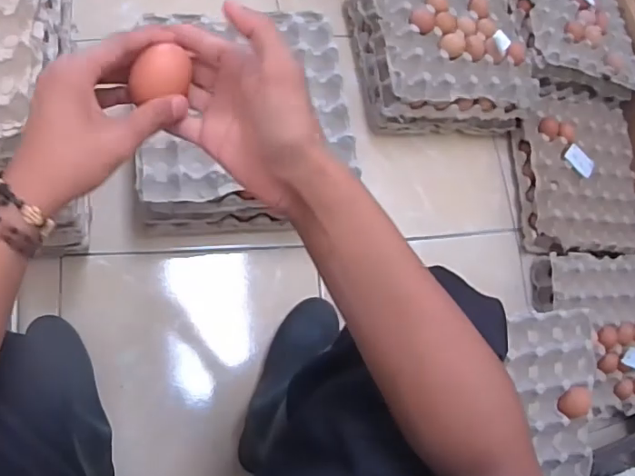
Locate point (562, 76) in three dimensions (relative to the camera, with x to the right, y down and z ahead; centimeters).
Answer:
(53.5, -30.6, 105.6)

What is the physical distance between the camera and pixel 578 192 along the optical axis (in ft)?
3.217

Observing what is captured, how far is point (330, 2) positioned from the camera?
41.25 inches

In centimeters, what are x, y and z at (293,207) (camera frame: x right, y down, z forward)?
(-1.5, -1.8, 34.1)

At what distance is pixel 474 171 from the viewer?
103.1 cm

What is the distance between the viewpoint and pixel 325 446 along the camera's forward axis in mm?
413

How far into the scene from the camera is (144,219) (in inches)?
31.30

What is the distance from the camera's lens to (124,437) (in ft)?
2.402

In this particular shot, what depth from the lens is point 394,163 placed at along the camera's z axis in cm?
97.3

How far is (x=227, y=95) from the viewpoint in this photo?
36.1 cm

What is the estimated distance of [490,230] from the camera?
996mm
